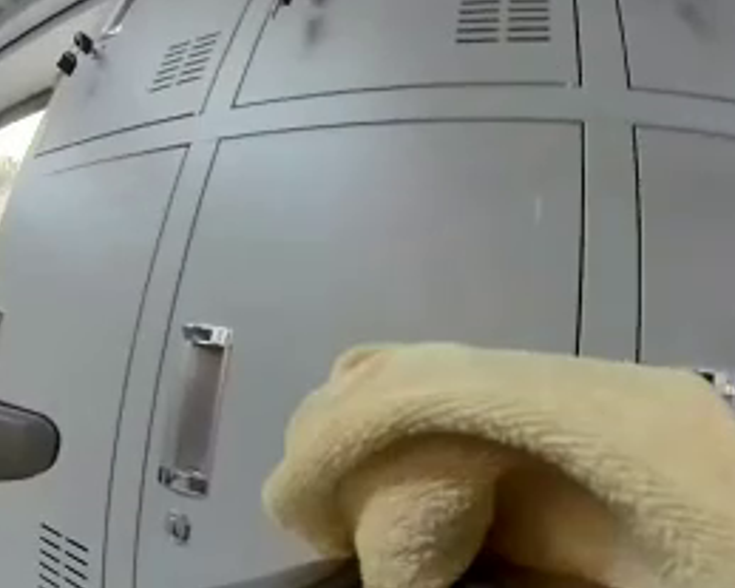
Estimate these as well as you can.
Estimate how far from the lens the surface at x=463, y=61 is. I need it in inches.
I'd estimate 11 inches.
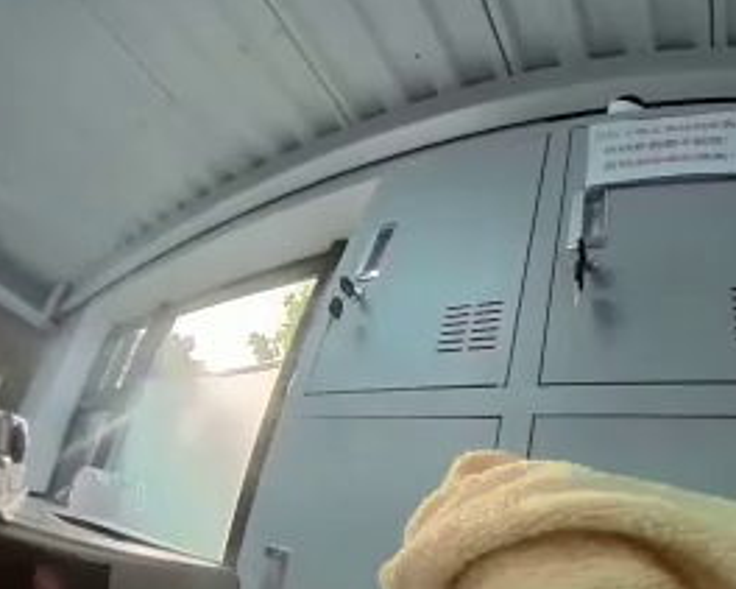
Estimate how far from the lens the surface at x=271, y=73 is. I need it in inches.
I'd estimate 76 inches.
